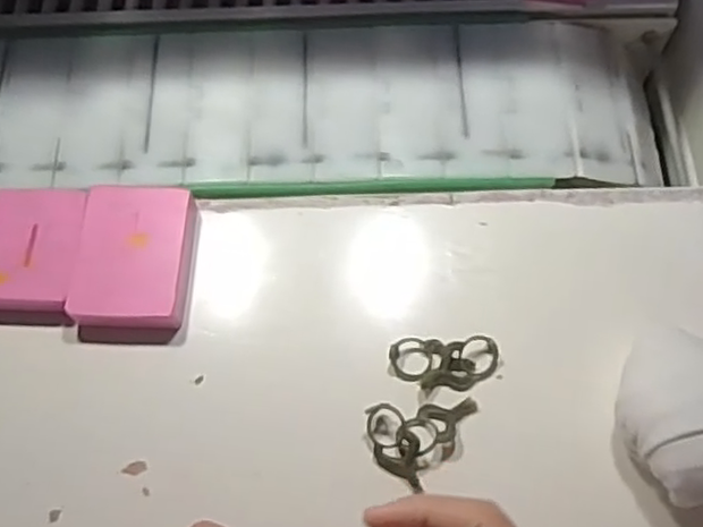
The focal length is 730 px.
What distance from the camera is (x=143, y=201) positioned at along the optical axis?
410mm

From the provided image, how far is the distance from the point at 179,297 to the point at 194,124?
113 mm

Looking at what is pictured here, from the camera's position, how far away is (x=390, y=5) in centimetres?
48.8

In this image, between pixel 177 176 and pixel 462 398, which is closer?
pixel 462 398

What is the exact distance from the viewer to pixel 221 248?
86.8 centimetres

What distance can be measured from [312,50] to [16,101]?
185 millimetres

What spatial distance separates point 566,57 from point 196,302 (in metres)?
0.544

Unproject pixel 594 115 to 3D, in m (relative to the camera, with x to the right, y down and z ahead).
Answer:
(0.147, -0.090, 0.447)

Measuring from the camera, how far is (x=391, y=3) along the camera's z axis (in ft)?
1.602

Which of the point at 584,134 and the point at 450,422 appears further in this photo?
the point at 584,134

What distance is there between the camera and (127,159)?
1.420 feet

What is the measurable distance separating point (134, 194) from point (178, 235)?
37 mm

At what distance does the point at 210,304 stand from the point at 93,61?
17.65 inches

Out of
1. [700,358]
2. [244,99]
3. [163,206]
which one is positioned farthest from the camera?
[244,99]

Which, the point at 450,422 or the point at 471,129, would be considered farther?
the point at 471,129

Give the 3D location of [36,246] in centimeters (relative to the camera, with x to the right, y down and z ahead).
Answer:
(-17.2, -0.9, 40.0)

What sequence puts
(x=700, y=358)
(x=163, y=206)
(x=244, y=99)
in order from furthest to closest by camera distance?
(x=244, y=99)
(x=163, y=206)
(x=700, y=358)

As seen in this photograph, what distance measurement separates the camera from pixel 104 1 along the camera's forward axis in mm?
494

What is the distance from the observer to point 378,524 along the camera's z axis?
10.70 inches

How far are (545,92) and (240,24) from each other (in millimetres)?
199

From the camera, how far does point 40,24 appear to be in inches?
18.58

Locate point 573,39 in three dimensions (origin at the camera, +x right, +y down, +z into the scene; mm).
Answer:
(142, -144, 474)

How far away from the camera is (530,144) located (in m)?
0.435
